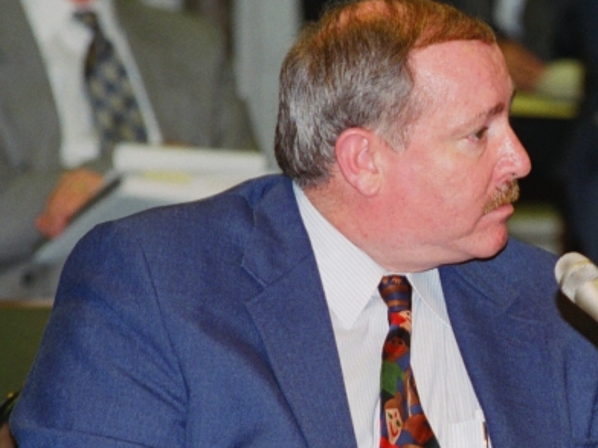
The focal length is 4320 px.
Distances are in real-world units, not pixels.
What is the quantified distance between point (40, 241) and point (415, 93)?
396 centimetres

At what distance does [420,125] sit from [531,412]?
324mm

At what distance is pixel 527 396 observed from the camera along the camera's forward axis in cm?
452

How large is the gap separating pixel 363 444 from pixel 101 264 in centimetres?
32

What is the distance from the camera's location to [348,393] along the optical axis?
14.5 feet

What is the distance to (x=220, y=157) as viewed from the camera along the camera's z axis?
771cm

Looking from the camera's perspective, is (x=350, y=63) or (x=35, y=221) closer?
(x=350, y=63)

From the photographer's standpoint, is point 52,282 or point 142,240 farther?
point 52,282

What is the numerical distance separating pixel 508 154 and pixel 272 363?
0.38 meters

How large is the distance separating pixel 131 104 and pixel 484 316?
4583 millimetres

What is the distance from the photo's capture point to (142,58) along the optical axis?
30.6 ft

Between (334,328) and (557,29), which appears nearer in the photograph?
(334,328)

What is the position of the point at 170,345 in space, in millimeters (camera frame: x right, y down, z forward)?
(-127, 119, 4244)

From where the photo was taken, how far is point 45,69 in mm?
9037

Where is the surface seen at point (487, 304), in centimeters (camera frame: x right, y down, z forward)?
(20, 9, 469)

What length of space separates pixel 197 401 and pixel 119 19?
5254 millimetres

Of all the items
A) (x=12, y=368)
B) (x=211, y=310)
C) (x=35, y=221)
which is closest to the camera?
(x=211, y=310)

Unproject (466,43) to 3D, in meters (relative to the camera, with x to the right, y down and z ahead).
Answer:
(0.17, -0.19, 4.46)

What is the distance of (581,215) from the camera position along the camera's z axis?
37.6 ft

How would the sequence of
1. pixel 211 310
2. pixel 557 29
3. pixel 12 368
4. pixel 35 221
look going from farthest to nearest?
pixel 557 29 > pixel 35 221 > pixel 12 368 > pixel 211 310

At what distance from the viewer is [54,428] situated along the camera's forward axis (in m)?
4.15

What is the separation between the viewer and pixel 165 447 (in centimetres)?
417

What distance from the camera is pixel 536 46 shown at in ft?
41.5
